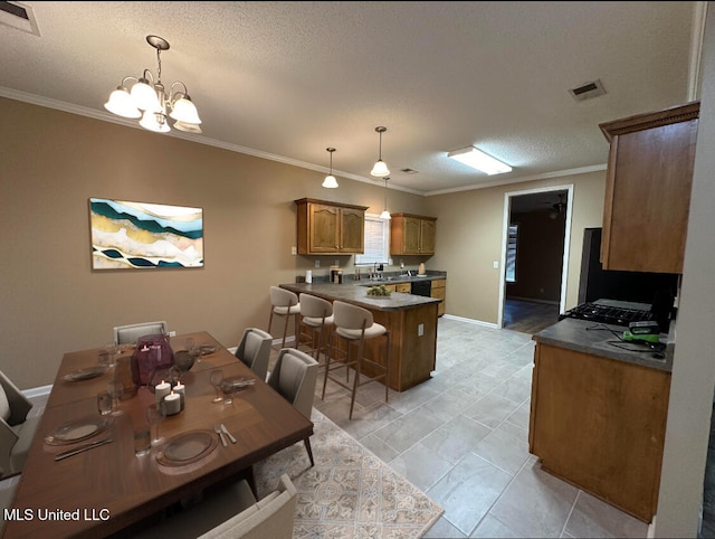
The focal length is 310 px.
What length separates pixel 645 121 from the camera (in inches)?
52.0

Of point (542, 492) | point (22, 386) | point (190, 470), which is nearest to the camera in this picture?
point (190, 470)

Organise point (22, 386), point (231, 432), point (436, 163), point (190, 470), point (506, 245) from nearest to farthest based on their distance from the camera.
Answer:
1. point (190, 470)
2. point (231, 432)
3. point (22, 386)
4. point (436, 163)
5. point (506, 245)

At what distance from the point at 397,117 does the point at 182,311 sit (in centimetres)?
296

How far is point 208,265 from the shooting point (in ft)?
11.7

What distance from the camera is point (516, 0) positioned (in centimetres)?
53

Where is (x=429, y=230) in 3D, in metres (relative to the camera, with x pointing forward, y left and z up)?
(6.00, -1.38, 0.74)

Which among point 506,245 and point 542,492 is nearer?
point 542,492

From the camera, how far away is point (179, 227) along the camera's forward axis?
3334mm

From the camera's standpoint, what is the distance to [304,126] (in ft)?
9.91

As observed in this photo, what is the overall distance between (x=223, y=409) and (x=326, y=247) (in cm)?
304

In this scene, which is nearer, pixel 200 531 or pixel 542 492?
pixel 200 531

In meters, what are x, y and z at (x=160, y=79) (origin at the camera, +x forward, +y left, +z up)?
(2.24, 1.41, 1.35)

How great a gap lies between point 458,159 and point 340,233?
1804mm

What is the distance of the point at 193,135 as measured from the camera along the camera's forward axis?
132 inches

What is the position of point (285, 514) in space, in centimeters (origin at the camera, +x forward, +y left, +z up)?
(92, 21, -72)

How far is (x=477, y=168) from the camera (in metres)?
4.15

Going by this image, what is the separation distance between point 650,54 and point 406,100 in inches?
57.6

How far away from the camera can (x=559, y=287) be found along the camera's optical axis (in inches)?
300

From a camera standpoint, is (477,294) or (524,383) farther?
(477,294)

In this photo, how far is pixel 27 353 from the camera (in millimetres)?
2676

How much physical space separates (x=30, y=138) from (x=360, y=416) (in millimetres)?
3513

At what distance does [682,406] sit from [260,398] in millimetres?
1608
